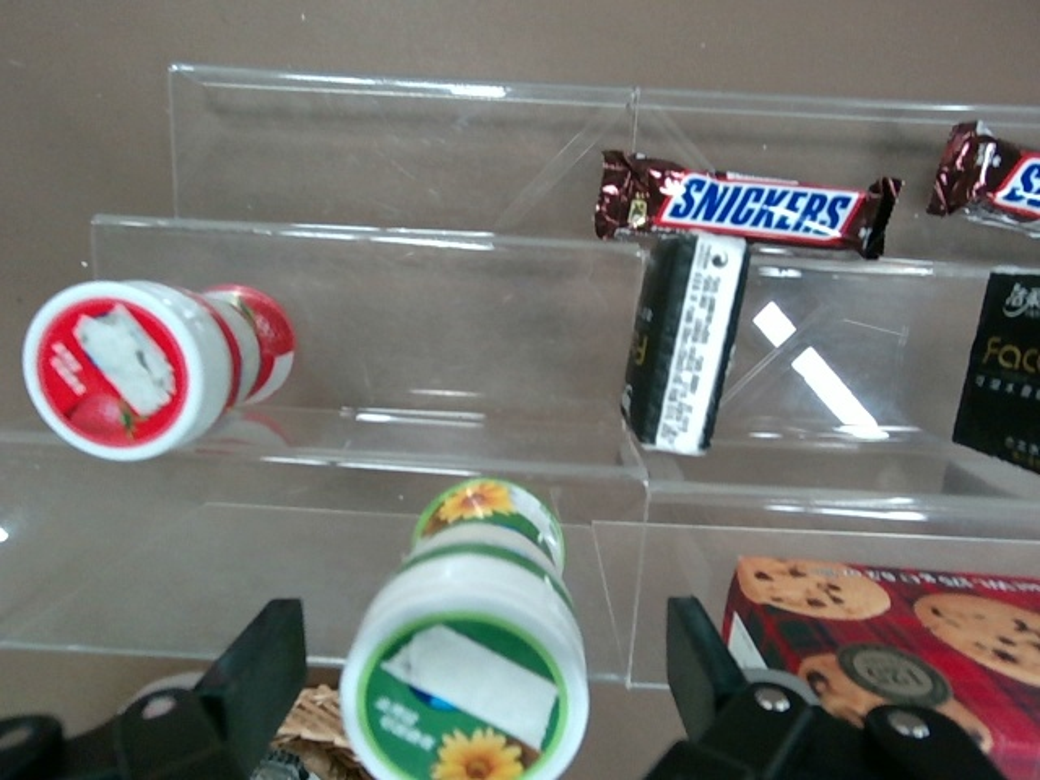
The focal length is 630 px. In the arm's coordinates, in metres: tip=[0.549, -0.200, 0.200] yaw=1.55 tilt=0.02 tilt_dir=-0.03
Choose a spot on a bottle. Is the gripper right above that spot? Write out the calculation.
Bottle: pixel (473, 667)
Going straight down, the gripper lands at: (488, 605)
Error right in the image ~ -0.002 m
Error up in the image ~ -0.002 m
Image right, in the arm's axes = (cos(yaw), sin(yaw)) = (cos(1.55), sin(1.55)) = (0.021, 1.000)
Image up, in the arm's axes = (-sin(yaw), cos(yaw)) = (-1.000, 0.021)
Move = error right * image right + error up * image up = -0.002 * (0.021, 1.000) + (-0.002) * (-1.000, 0.021) = (0.002, -0.002) m
Target = tip + move = (0.549, -0.200) + (0.002, -0.002) = (0.551, -0.202) m
Length of the move = sqrt(0.002**2 + (-0.002)**2) = 0.003 m
Lined up (within 0.02 m)? 0.003 < 0.02, so yes
